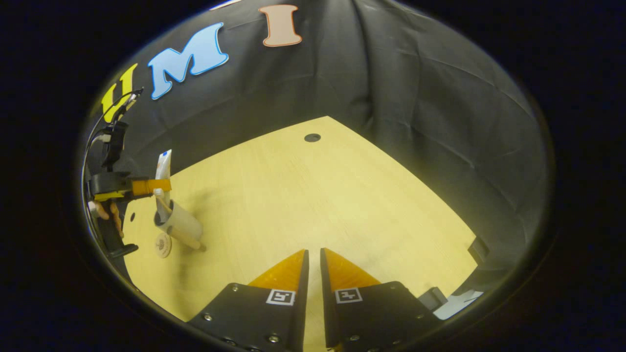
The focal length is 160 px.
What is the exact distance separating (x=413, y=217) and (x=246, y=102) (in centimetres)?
64.0

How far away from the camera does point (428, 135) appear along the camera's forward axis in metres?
0.393

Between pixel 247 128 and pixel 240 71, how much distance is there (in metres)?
0.266

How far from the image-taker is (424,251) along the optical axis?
0.657 feet

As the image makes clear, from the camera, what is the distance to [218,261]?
224mm

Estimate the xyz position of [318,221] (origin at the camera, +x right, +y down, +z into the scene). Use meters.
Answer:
(0.009, 0.086, 0.281)

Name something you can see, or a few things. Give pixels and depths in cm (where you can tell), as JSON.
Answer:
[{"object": "toothpaste tube", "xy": [163, 168]}, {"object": "pale cup", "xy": [179, 226]}, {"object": "small round wooden coaster", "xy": [163, 245]}, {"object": "light wooden desktop", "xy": [313, 196], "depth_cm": 32.6}, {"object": "toothbrush", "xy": [159, 196]}]

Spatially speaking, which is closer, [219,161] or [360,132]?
[219,161]

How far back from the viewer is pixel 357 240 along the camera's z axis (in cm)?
24.3

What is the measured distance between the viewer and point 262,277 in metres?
0.087

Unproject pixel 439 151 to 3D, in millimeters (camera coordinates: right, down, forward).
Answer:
(402, -104, 376)

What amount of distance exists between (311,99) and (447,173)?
613mm

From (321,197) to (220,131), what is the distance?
19.03 inches

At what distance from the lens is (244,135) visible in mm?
560

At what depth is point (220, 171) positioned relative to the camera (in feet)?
1.408

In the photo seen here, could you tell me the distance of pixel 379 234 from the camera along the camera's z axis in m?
0.243

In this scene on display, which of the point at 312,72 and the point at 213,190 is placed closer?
the point at 213,190

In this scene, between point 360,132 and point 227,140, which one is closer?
point 227,140
